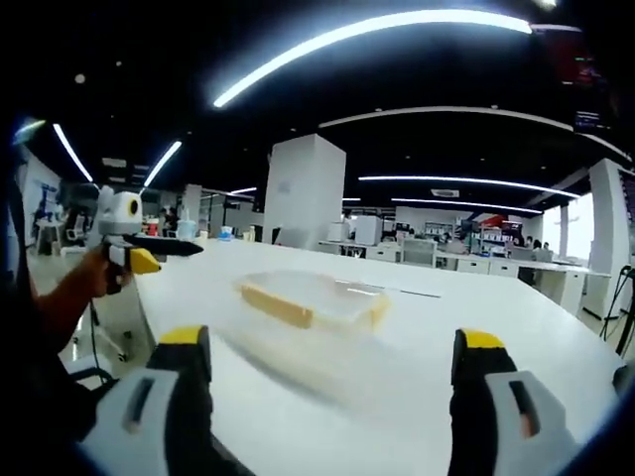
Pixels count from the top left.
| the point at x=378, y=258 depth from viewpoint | 266.1 centimeters. |
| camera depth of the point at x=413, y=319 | 36.9 centimeters. |
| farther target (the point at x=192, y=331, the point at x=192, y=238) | The point at x=192, y=238. |
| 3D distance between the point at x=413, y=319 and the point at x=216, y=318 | 36.3 centimeters. |
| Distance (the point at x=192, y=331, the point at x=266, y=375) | 14.4 centimeters. |
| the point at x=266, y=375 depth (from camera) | 18.6 centimeters. |
